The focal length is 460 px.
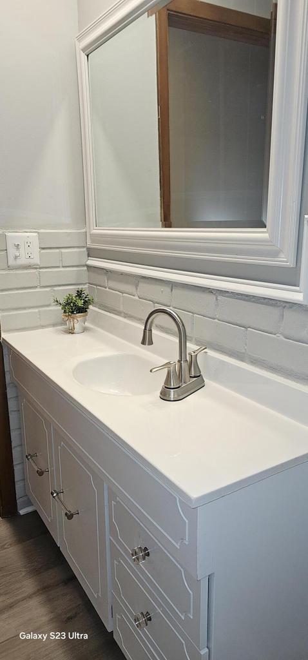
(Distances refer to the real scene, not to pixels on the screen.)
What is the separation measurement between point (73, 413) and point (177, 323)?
35 cm

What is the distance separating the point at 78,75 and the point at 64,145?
0.24 m

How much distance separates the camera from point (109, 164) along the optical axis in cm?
158

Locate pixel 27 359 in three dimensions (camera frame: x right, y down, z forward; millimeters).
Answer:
(-384, 91, 1400)

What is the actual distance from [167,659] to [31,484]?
917mm

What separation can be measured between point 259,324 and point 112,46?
105 cm

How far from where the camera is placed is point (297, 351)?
3.02 feet

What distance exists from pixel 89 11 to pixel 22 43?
0.81 feet

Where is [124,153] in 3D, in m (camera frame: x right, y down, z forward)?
(-0.10, -0.58, 1.50)

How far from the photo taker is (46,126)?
1.59m

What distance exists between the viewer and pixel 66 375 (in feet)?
4.05

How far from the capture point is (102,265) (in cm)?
163

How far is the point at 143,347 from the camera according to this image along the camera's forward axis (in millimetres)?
1446

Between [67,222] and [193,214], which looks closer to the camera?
[193,214]

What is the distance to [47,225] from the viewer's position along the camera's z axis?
65.6 inches

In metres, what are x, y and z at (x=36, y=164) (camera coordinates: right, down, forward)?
(-0.41, -0.57, 1.60)

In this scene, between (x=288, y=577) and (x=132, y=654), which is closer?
(x=288, y=577)

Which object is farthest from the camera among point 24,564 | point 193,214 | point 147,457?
point 24,564

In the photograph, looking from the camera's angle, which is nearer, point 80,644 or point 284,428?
point 284,428

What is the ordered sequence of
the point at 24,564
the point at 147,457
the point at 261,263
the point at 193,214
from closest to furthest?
the point at 147,457 → the point at 261,263 → the point at 193,214 → the point at 24,564

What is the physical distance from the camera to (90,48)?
152cm

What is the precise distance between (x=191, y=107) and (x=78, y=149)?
650mm

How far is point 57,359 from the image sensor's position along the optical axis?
1375 mm
